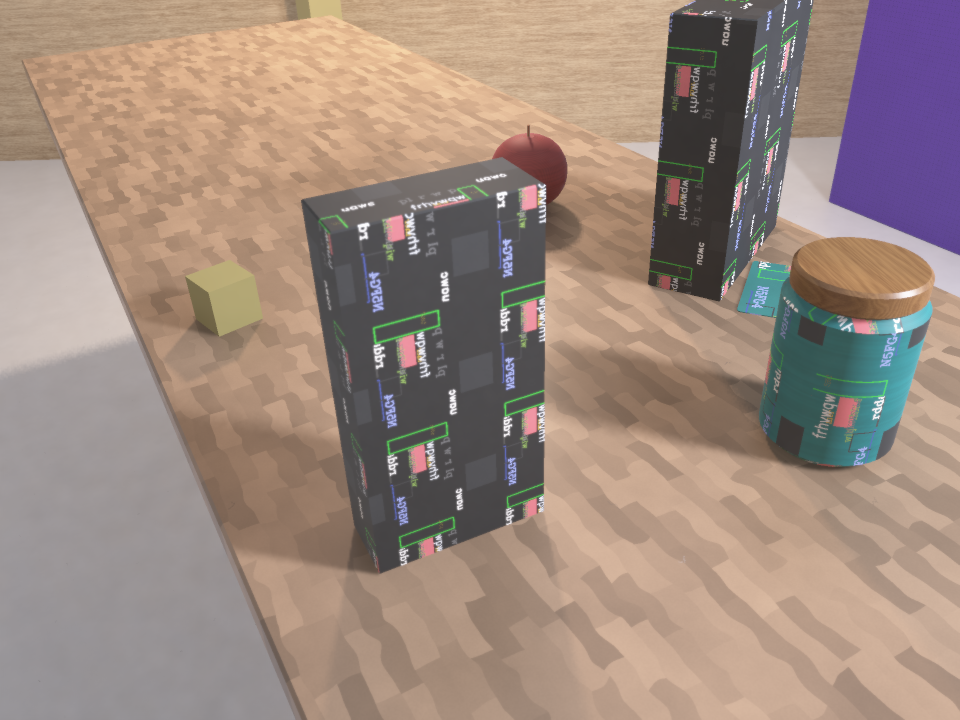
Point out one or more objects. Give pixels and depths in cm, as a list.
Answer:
- block (224,297): 60.4 cm
- box (435,351): 36.4 cm

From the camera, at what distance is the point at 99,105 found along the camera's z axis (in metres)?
1.13

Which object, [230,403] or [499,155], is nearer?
[230,403]

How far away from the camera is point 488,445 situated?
0.41 meters

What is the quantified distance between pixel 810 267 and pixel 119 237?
604 mm

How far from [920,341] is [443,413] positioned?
248 millimetres

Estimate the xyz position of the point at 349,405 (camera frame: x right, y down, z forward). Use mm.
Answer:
(-57, 20, 369)

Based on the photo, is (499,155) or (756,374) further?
(499,155)

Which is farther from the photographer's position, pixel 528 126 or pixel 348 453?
pixel 528 126

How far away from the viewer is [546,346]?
586 mm

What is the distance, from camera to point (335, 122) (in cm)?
103.0

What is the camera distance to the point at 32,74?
1.29 metres

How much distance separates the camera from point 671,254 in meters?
0.63

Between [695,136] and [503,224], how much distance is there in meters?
0.28

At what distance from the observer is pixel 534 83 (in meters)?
2.74

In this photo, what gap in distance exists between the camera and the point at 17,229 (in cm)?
242.0

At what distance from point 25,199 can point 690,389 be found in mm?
2640

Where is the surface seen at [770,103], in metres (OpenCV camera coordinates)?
(0.208, -0.183, 0.602)
